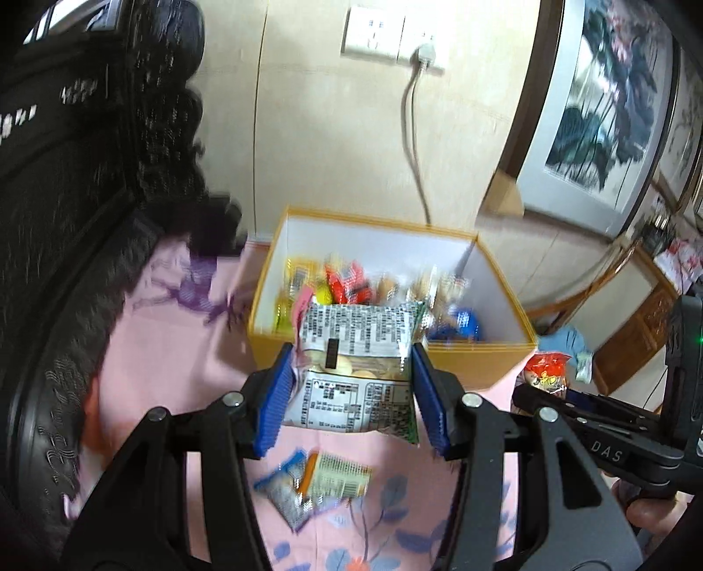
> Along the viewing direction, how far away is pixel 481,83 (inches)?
The camera is 13.7 inches from pixel 481,83.
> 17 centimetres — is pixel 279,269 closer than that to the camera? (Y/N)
N
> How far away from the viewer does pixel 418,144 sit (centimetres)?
That's 43.4 centimetres.
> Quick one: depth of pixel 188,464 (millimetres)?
Estimated at 207 millimetres.
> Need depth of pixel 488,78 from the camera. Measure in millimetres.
Around 339 millimetres.
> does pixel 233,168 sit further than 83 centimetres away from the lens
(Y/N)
N
